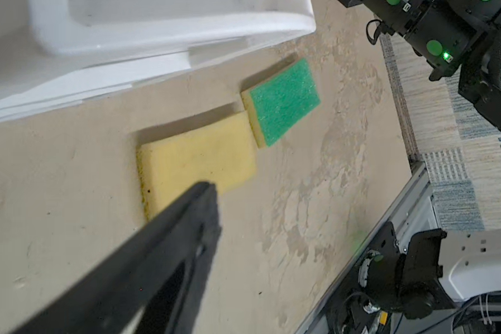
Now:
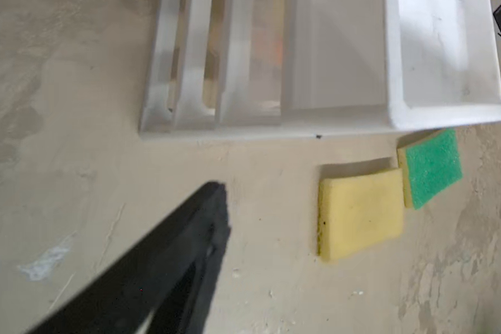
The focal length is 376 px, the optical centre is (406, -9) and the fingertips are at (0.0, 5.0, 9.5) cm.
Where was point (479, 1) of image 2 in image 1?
out of view
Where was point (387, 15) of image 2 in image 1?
out of view
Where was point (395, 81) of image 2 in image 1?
out of view
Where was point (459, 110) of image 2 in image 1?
[215, 23]
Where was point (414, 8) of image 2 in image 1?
out of view
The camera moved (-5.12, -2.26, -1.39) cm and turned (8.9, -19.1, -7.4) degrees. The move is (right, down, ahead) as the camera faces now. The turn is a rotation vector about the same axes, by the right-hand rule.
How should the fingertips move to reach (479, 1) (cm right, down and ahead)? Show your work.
Same point in image 1: out of view, so can't triangulate
Depth ~ 29.3 cm
Right of the camera = (x - centre x) * depth / focal length = (479 - 406) * 29.3 / 376 = 5.7 cm
Down from the camera = (y - centre y) * depth / focal length = (1 - (-9)) * 29.3 / 376 = 0.8 cm
Offset = (right, down, depth) - fingertips = (5.7, 0.8, 29.3) - (0.0, 5.0, 9.5) = (5.7, -4.2, 19.8) cm
Would closing now pinch that exact spot? no
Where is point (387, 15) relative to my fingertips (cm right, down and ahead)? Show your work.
Same point in image 1: out of view, so can't triangulate
Depth ~ 13.5 cm
Right of the camera = (x - centre x) * depth / focal length = (387 - 406) * 13.5 / 376 = -0.7 cm
Down from the camera = (y - centre y) * depth / focal length = (15 - (-9)) * 13.5 / 376 = 0.9 cm
Offset = (right, down, depth) - fingertips = (-0.7, 0.9, 13.5) - (0.0, 5.0, 9.5) = (-0.7, -4.1, 4.0) cm
Would closing now pinch that exact spot? no
